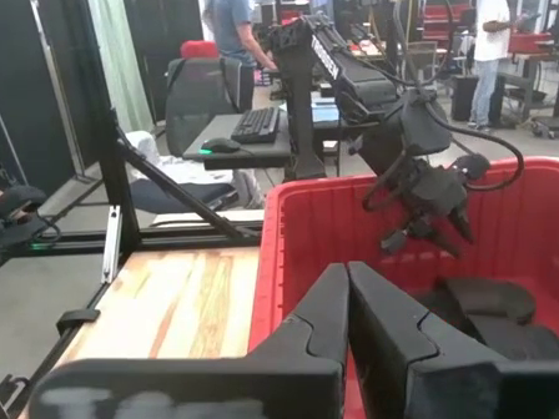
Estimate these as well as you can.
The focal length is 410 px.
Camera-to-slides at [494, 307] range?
Maybe 514 mm.
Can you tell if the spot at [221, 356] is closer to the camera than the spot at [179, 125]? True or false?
true
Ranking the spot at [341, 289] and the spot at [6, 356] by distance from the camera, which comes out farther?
The spot at [6, 356] is the more distant one.
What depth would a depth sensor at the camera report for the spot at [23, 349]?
Roughly 1957 mm from the viewpoint.
